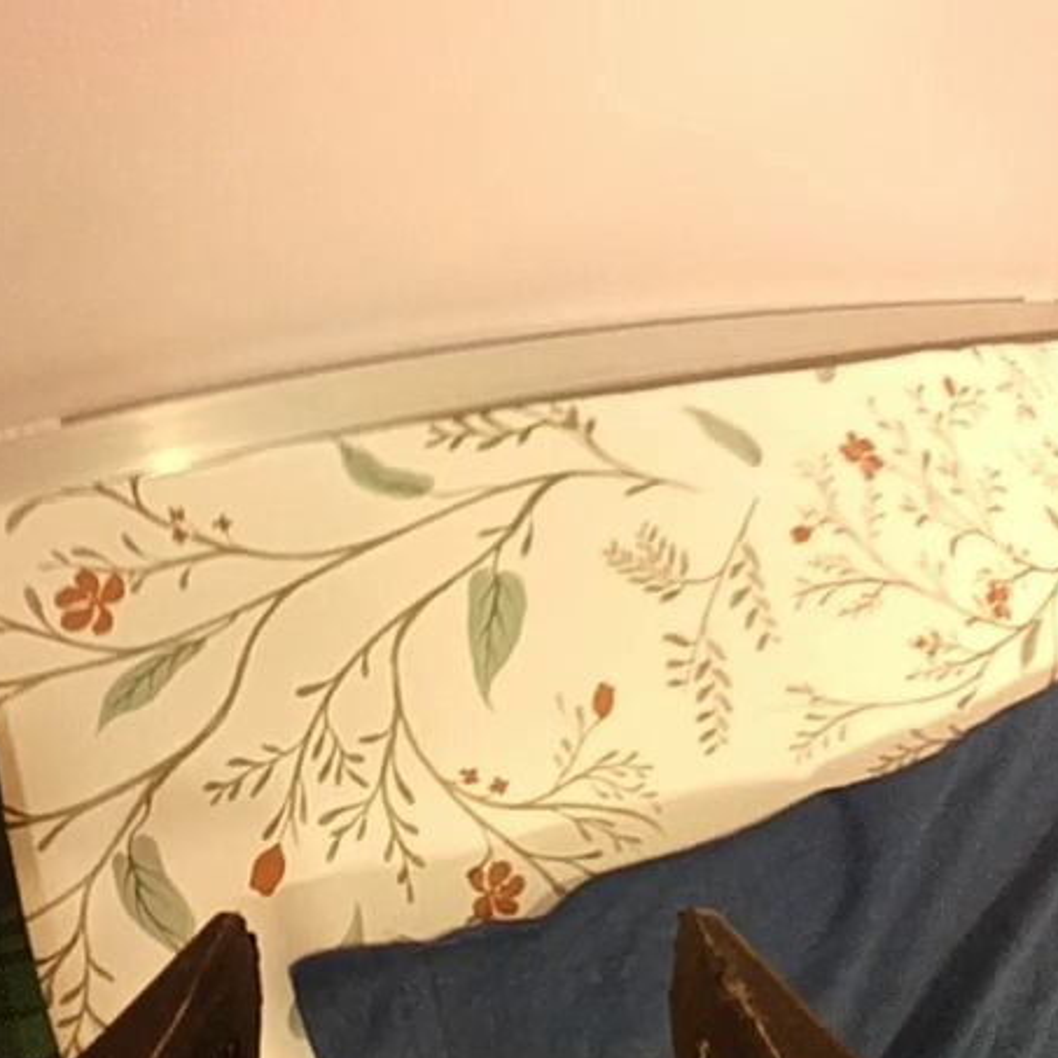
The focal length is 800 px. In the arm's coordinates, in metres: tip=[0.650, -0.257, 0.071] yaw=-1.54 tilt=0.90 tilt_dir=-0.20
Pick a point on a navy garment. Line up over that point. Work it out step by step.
Navy garment: pixel (993, 912)
Going straight down, the gripper lands at: (378, 925)
Error right in the image ≈ 0.182 m
Error up in the image ≈ -0.016 m
Image right, in the arm's axes = (cos(yaw), sin(yaw)) = (cos(-1.54), sin(-1.54)) = (0.031, -1.000)
Image up, in the arm's axes = (-sin(yaw), cos(yaw)) = (1.000, 0.031)
Move = error right × image right + error up × image up = 0.182 × (0.031, -1.000) + (-0.016) × (1.000, 0.031) = (-0.010, -0.182) m
Target = tip + move = (0.650, -0.257) + (-0.010, -0.182) = (0.640, -0.439) m
Length of the move = √((-0.010)² + (-0.182)²) = 0.182 m
Lined up before moving (within 0.02 m)? 0.182 ≥ 0.02, so no
